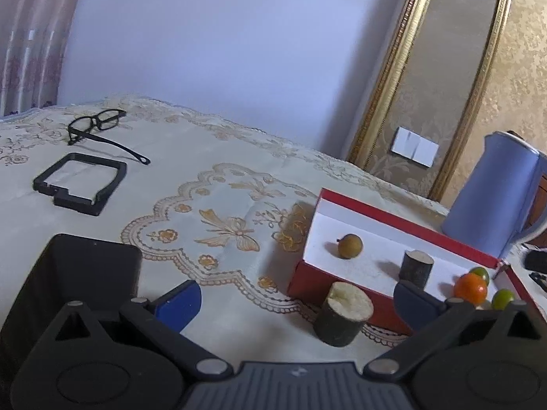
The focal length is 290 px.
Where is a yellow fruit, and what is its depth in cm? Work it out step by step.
Position in the image: (351, 245)
Edge pixels: (337, 246), (362, 245)
Span in the image = √((362 − 337)² + (246 − 245)²) = 25 px
Actual span ≈ 2.6 cm
Depth = focal length × actual span ÷ span in the image = 290 × 2.6 ÷ 25 = 30.2 cm
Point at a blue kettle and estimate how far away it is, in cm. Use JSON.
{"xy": [487, 217], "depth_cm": 43.4}
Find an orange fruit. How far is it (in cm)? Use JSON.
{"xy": [471, 288], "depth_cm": 27.8}
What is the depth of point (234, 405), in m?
0.047
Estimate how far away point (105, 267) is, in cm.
16.2
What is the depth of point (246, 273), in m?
0.227
